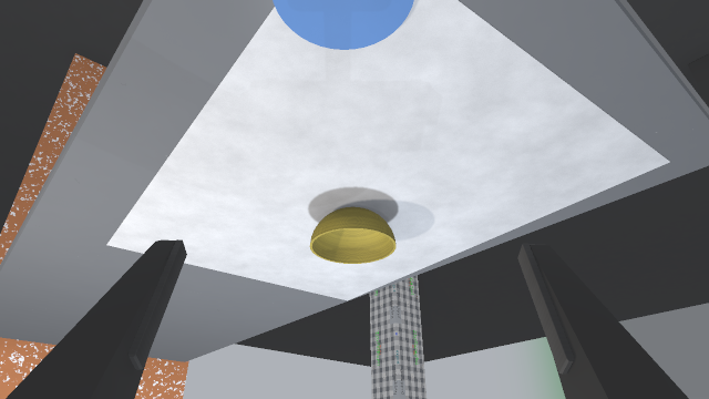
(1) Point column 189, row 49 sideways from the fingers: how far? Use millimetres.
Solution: Measured left/right from the fingertips, point column 189, row 49 sits 133 mm to the left.
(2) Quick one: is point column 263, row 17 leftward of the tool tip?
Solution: yes
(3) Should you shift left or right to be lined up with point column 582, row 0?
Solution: To bring the tool in line with point column 582, row 0, nudge it right.
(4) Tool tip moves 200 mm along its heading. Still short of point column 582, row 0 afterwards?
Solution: yes
